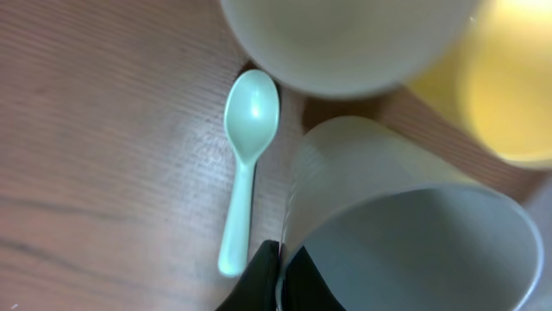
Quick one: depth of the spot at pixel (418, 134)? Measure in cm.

About 18.9 centimeters

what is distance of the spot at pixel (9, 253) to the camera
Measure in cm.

About 21.5 centimeters

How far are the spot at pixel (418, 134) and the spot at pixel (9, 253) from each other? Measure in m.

About 0.317 meters

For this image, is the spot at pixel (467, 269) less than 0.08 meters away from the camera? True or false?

False

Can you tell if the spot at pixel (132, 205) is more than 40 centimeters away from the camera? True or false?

False

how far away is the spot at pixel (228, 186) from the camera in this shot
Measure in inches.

About 7.8 inches

